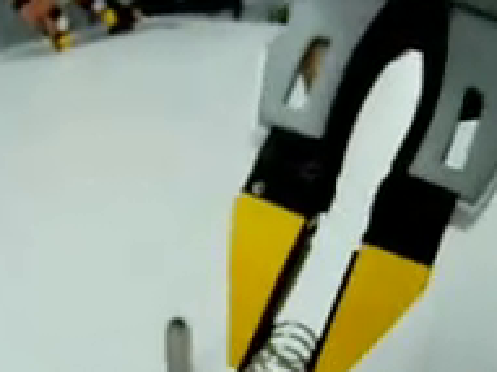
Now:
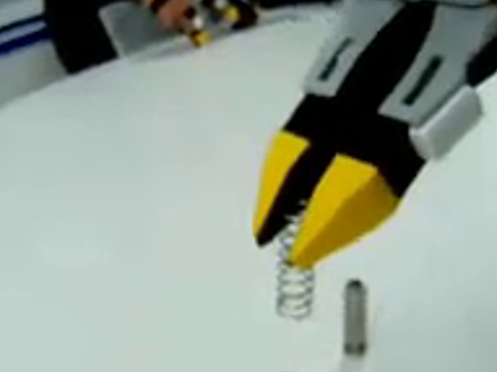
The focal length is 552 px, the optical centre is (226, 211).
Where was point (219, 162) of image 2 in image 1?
[68, 170]
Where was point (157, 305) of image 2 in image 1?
out of view
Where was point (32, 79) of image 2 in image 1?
out of view
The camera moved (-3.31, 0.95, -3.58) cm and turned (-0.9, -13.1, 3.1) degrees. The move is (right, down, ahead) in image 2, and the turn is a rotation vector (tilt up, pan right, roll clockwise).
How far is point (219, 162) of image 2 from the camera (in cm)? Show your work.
Same point in image 1: (68, 170)
Lens distortion: too large to triangulate
Depth by eye ~ 68.9 cm
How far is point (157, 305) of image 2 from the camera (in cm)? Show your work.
Same point in image 1: out of view, so can't triangulate
Depth by eye ~ 44.7 cm
